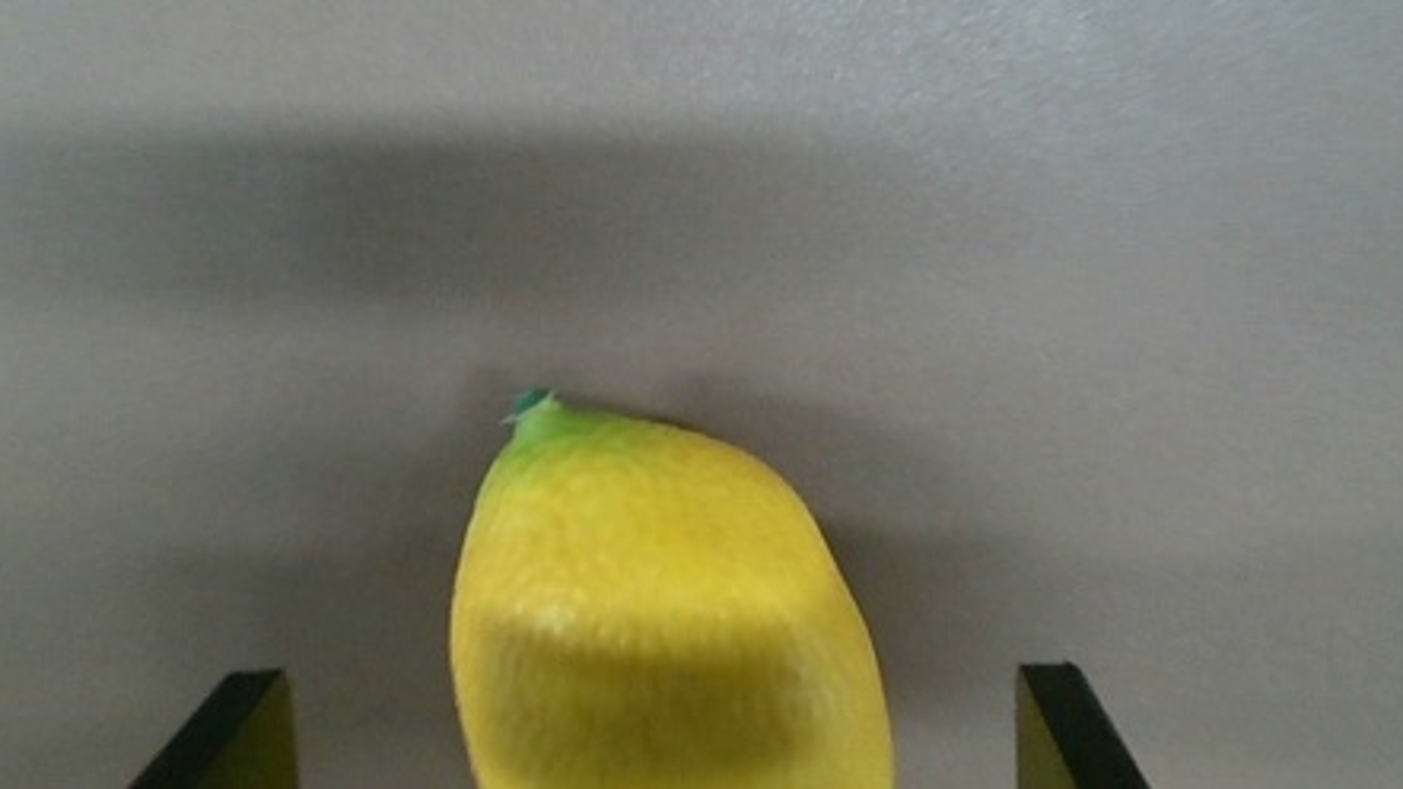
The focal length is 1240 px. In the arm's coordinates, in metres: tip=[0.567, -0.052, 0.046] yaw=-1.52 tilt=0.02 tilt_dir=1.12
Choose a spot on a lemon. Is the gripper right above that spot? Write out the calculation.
Lemon: at (672, 691)
Where the gripper would land: (658, 685)
Error right in the image ≈ 0.002 m
Error up in the image ≈ 0.002 m
Image right, in the arm's axes = (cos(yaw), sin(yaw)) = (cos(-1.52), sin(-1.52)) = (0.051, -0.999)
Image up, in the arm's axes = (-sin(yaw), cos(yaw)) = (0.999, 0.051)
Move = error right · image right + error up · image up = 0.002 · (0.051, -0.999) + 0.002 · (0.999, 0.051) = (0.002, -0.002) m
Goal = tip + move = (0.567, -0.052) + (0.002, -0.002) = (0.569, -0.054) m
Distance to move = √(0.002² + (-0.002)²) = 0.003 m
Lined up (within 0.02 m)? 0.003 < 0.02, so yes
